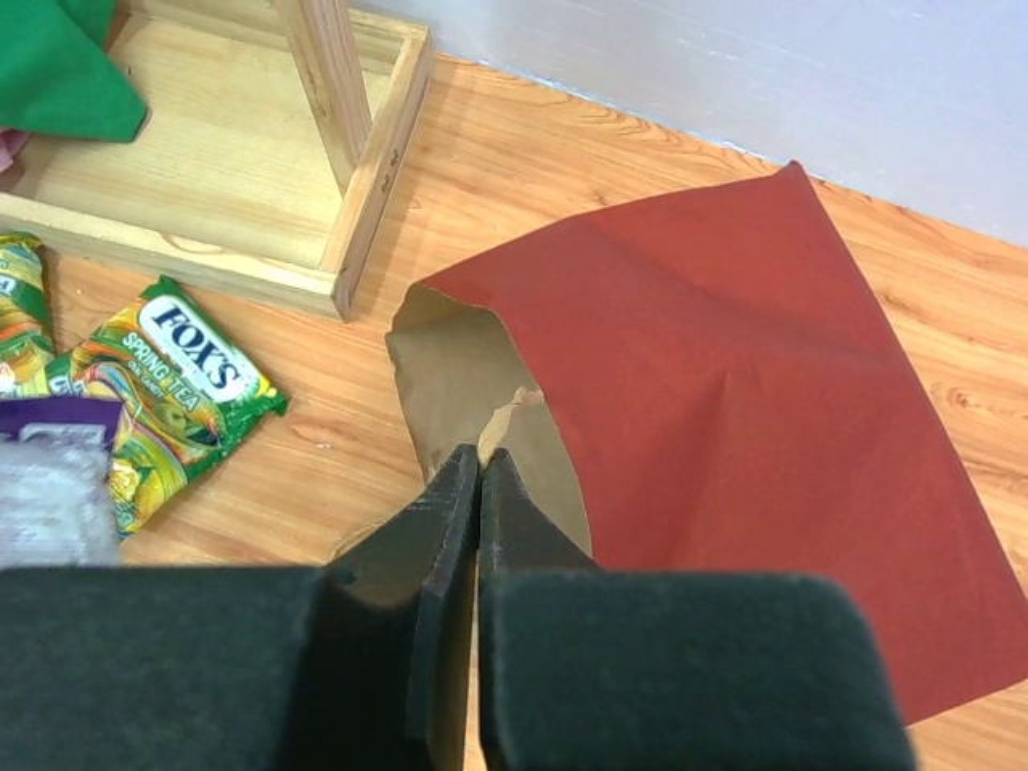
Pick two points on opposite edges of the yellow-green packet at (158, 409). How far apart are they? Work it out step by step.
Real span ≈ 12.5 cm
Edge pixels: (95, 331), (207, 470)
Apparent span = √((207 - 95)² + (470 - 331)²) = 179 px
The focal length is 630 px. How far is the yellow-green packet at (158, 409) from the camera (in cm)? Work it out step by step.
Distance = focal length · real span / apparent span = 630 · 12.5 / 179 = 44.0 cm
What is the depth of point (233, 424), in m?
0.429
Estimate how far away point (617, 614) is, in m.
0.032
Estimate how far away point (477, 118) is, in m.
0.523
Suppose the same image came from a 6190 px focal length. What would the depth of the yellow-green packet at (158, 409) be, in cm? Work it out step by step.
Distance = focal length · real span / apparent span = 6190 · 12.5 / 179 = 432.3 cm
